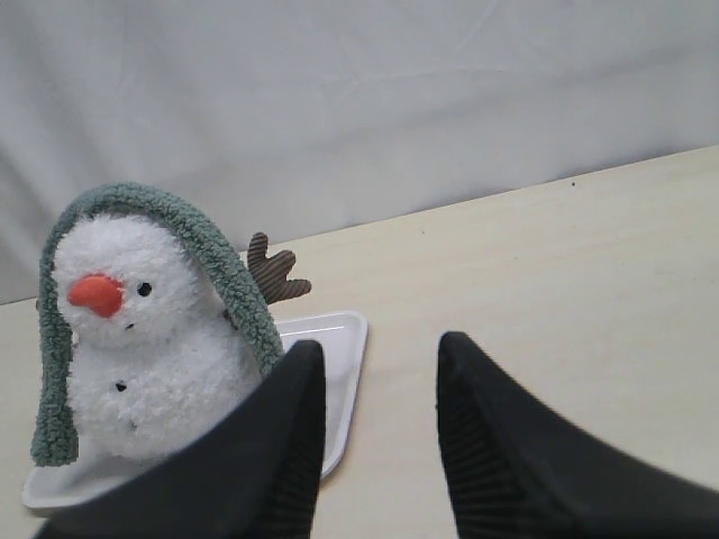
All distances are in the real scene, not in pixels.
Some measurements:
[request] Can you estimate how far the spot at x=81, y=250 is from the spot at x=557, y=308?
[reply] About 36.1 centimeters
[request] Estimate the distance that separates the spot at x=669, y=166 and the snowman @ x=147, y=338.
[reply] About 58.1 centimeters
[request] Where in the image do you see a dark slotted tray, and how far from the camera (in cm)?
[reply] No dark slotted tray visible
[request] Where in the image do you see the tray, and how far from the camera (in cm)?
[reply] x=338, y=359, 47.7 centimeters
